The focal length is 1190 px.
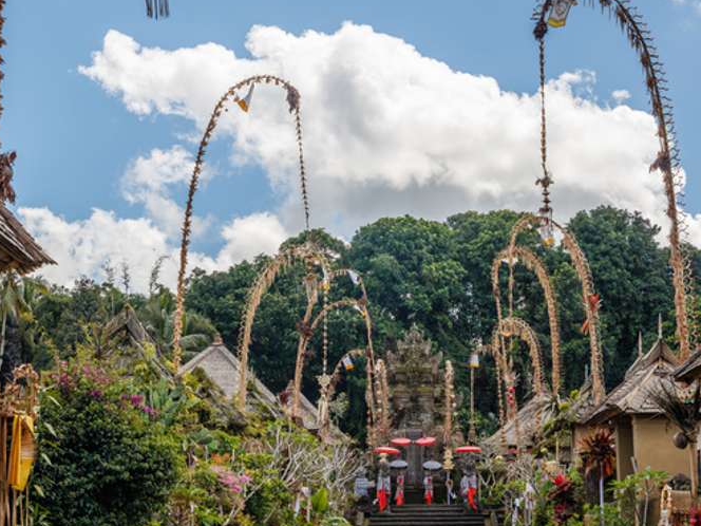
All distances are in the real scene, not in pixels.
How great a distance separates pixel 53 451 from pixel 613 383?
4702 cm

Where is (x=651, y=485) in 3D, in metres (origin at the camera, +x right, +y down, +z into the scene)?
(5.00, 3.68, 19.64)

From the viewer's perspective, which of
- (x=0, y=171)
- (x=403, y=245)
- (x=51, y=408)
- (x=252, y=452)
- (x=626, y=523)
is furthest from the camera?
(x=403, y=245)

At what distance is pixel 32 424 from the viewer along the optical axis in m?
11.4

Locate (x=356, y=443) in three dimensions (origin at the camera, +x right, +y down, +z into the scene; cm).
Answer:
(24, 734, 4848)

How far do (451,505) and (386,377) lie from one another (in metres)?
10.8

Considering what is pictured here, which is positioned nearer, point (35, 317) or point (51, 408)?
point (51, 408)

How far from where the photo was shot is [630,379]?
28.4 metres

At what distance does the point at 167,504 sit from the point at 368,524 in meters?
23.1

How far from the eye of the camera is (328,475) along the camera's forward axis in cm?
3502

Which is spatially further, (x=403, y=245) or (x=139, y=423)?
(x=403, y=245)

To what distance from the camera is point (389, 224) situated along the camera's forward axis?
7247cm

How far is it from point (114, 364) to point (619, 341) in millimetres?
46097

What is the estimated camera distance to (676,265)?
49.0 ft

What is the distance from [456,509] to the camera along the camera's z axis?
3934cm

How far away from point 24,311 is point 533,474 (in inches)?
677

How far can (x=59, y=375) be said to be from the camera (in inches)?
531

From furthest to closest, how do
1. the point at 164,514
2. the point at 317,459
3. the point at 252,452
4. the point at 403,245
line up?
the point at 403,245, the point at 317,459, the point at 252,452, the point at 164,514

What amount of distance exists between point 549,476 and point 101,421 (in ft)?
63.9

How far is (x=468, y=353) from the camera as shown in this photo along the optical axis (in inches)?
2603

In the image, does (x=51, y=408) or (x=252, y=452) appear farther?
(x=252, y=452)

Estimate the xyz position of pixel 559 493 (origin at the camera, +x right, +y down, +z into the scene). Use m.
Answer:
(4.73, 5.23, 26.91)

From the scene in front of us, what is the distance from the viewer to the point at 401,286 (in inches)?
2678
